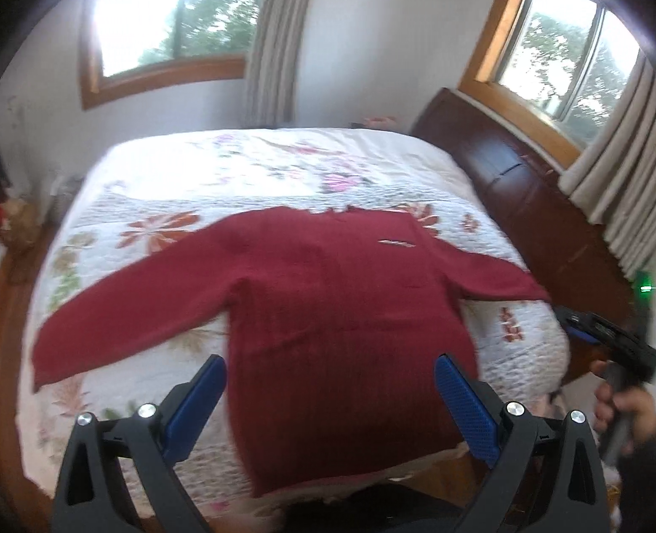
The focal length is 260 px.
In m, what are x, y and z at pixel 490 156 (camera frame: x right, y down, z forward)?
(0.862, -0.599, 1.086)

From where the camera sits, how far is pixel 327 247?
440mm

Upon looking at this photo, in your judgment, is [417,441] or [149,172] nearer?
[417,441]

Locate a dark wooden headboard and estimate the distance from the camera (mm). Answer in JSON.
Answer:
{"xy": [537, 197], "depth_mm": 869}

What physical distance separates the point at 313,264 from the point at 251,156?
0.858 metres

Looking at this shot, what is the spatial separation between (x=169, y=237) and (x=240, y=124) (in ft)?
5.452

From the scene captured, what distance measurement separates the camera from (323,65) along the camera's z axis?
1.452m

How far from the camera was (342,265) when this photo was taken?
1.391ft

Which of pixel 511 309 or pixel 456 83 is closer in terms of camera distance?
pixel 511 309

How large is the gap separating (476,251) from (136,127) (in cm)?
229.3

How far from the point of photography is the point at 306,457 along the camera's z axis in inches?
11.79

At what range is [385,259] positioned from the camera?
46.4 cm

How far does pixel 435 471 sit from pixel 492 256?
1093 millimetres

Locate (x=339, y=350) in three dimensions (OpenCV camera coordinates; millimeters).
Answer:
(15, 116, 343)

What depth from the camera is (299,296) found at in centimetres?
37.4

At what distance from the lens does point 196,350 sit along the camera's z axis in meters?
0.323

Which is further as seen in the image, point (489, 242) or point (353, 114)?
point (353, 114)

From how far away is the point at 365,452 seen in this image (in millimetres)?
332
